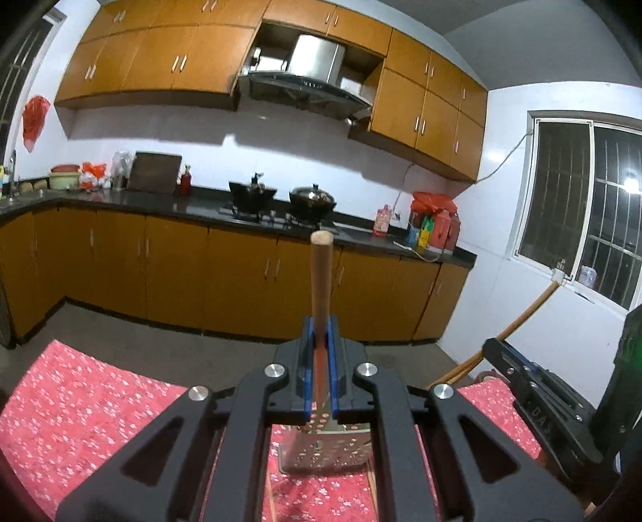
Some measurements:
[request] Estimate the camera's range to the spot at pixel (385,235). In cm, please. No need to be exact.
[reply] That's 192 cm.
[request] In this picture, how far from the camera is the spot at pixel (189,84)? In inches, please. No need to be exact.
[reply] Close to 40 in.
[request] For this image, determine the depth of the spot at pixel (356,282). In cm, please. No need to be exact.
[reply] The spot at pixel (356,282) sits about 150 cm away.
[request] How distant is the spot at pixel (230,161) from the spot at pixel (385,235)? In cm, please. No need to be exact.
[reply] The distance is about 131 cm.
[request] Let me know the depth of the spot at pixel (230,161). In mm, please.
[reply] The depth is 1574 mm.
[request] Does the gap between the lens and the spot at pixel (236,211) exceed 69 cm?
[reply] Yes
